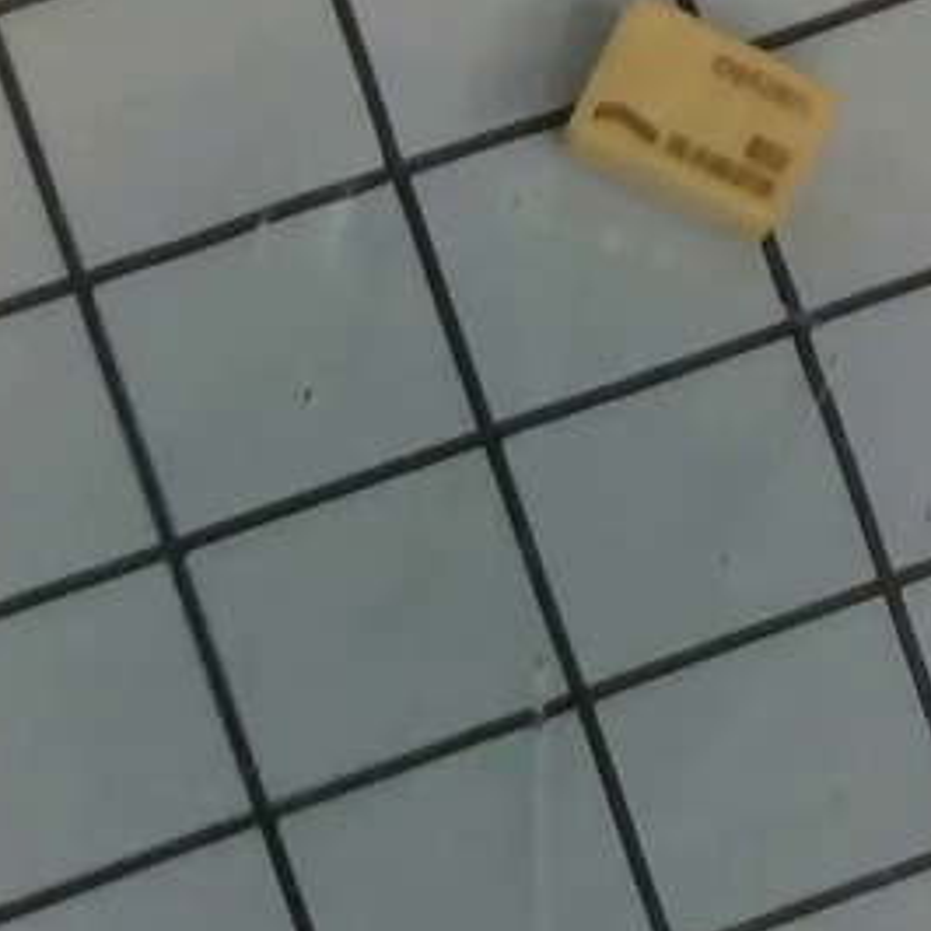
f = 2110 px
Measured across, the eraser at pixel x=694, y=117 comes to 35 millimetres.
Along the camera's viewing axis, the eraser at pixel x=694, y=117 is 315 millimetres out.
